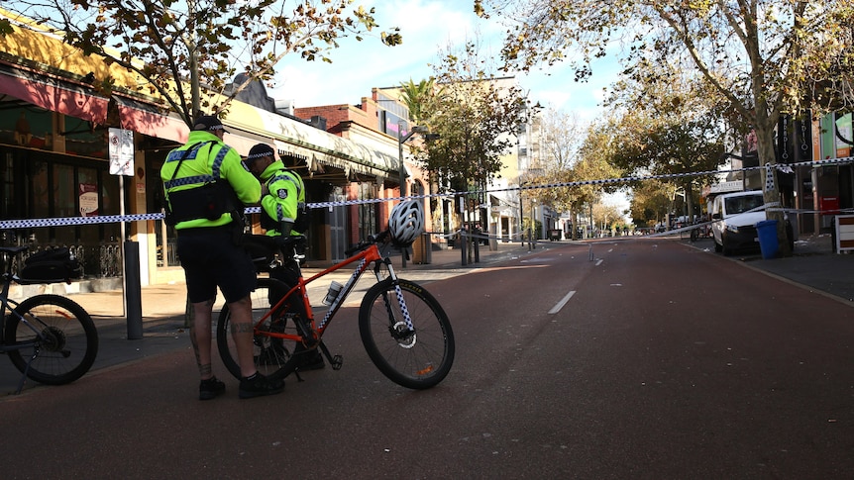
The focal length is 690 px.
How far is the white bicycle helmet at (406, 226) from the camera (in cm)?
469.5
